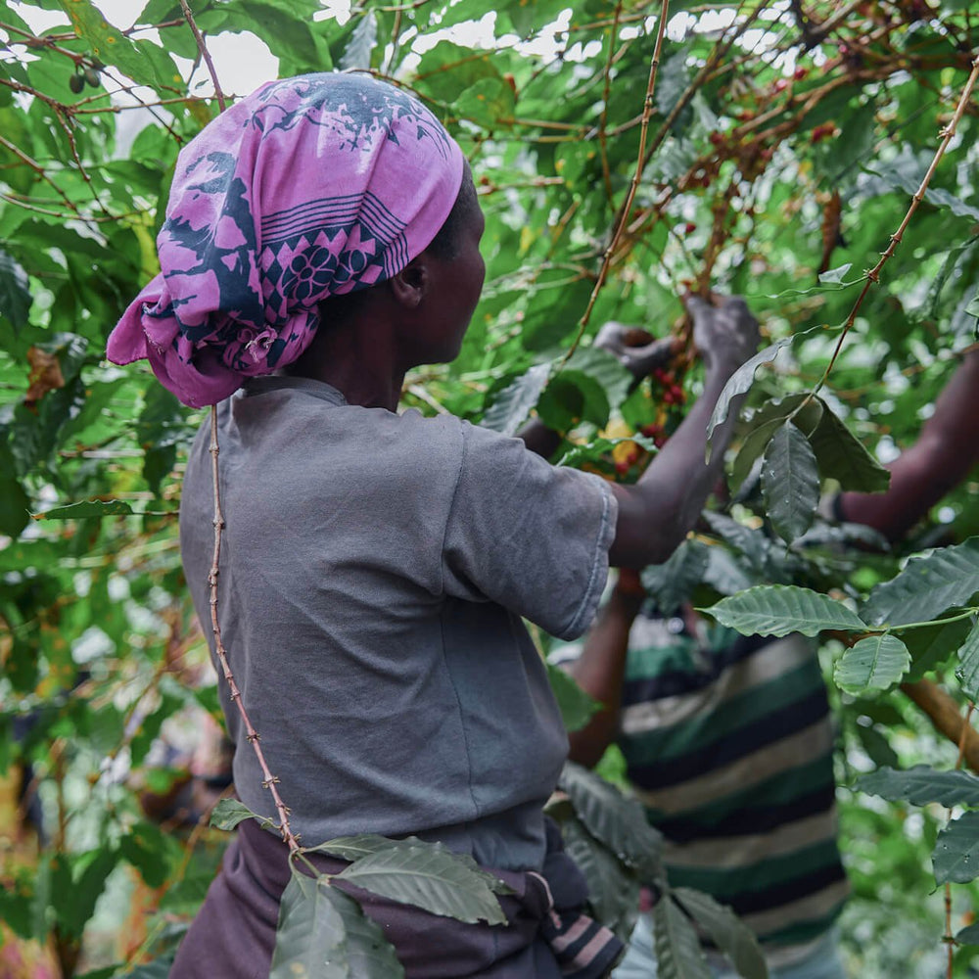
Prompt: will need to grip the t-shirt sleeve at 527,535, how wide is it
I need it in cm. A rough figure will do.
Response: 16cm

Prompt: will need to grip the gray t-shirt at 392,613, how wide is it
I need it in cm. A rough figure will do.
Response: 46cm

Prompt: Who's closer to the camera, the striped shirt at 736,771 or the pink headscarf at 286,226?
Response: the pink headscarf

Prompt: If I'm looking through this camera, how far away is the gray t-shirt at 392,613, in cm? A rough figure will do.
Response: 129cm

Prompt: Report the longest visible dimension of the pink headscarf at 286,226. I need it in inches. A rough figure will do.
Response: 13in

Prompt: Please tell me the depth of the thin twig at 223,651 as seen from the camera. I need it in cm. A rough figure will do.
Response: 128cm

